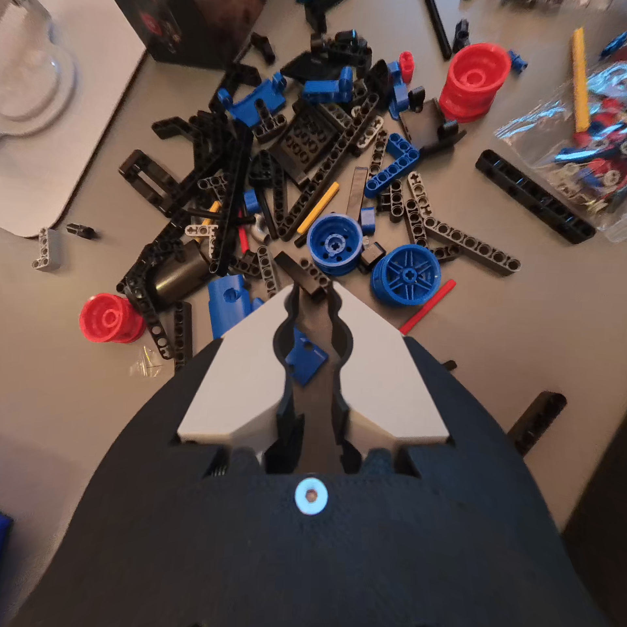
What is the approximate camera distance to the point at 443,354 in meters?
0.145

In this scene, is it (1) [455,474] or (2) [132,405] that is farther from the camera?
(2) [132,405]

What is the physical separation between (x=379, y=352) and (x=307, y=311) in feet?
0.260

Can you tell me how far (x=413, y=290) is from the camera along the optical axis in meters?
0.138

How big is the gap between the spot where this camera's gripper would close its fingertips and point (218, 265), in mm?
58

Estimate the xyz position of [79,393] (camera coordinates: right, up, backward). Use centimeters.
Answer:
(-15.9, -5.5, -17.9)

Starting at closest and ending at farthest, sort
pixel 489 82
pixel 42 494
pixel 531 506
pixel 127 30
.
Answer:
pixel 531 506 → pixel 489 82 → pixel 42 494 → pixel 127 30

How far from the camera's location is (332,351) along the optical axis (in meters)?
0.155

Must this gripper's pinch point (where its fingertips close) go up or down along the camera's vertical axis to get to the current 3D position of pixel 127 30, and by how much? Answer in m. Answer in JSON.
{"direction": "up", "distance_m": 0.216}

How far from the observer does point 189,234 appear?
171mm

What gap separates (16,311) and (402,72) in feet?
1.046

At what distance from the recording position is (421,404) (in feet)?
0.232

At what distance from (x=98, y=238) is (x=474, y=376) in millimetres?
266

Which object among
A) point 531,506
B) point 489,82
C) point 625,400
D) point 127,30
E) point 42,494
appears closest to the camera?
point 531,506

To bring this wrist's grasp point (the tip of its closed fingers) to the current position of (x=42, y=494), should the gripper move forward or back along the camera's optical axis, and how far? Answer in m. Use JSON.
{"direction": "forward", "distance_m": 0.021}

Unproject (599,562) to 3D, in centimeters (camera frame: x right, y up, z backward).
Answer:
(12.1, -10.5, -11.1)

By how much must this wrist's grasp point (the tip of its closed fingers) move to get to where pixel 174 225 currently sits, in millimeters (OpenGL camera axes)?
(-95, 45, -28)

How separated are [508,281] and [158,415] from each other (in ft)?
0.564

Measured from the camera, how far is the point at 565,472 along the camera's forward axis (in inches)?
5.02

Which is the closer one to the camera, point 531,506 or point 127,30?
point 531,506

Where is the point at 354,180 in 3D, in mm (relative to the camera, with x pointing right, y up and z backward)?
(25, 81, -160)

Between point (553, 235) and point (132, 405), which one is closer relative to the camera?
point (553, 235)

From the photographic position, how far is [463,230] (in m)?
0.153

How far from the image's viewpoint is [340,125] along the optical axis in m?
0.166

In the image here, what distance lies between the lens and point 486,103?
15.2 cm

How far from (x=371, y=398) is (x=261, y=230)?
131 mm

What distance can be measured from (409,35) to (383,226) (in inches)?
5.34
